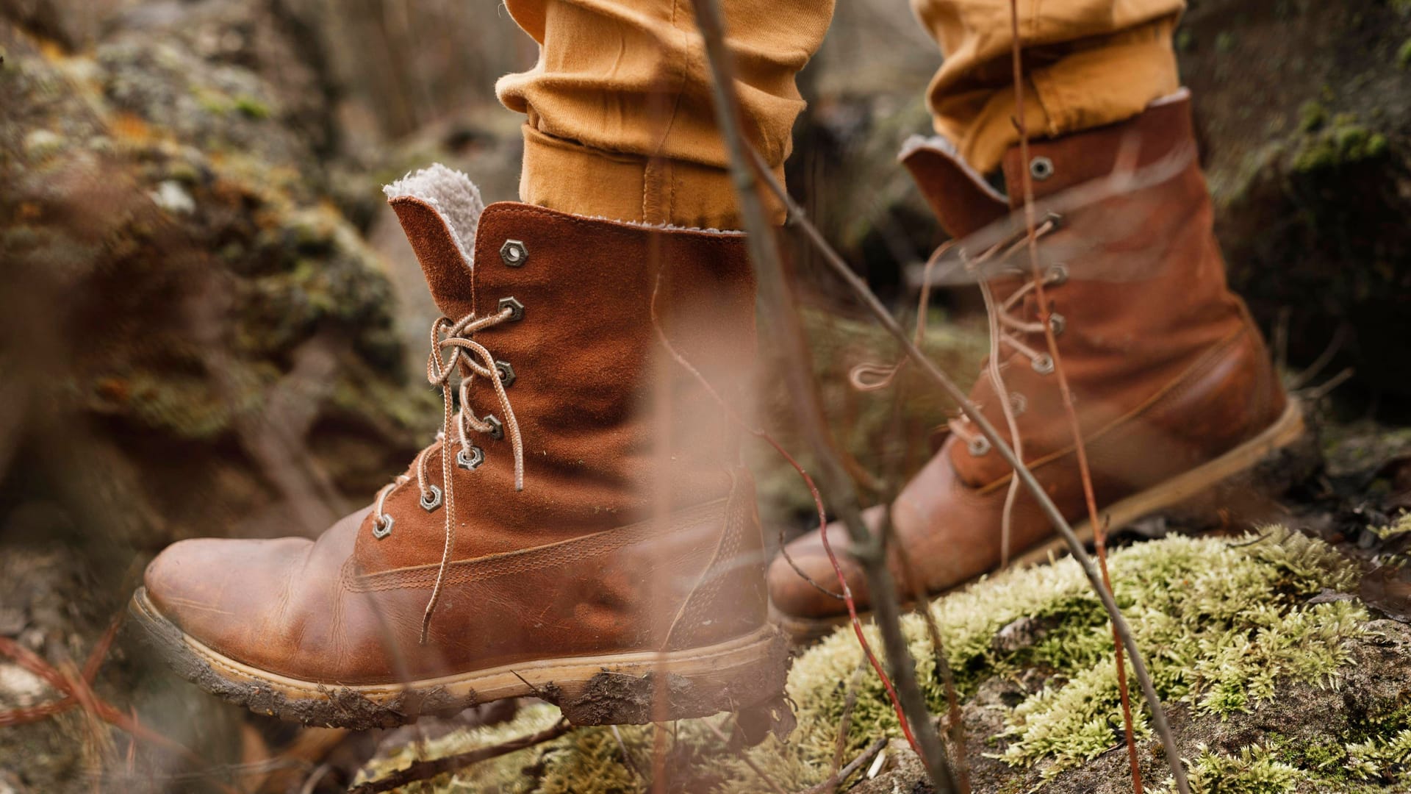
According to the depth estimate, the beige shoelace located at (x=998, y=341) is 58cm from the camera.
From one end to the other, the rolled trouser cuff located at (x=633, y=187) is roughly 11cm.
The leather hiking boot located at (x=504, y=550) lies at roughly 46cm from the camera.
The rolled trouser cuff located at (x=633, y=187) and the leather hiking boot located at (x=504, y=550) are 17cm apart.
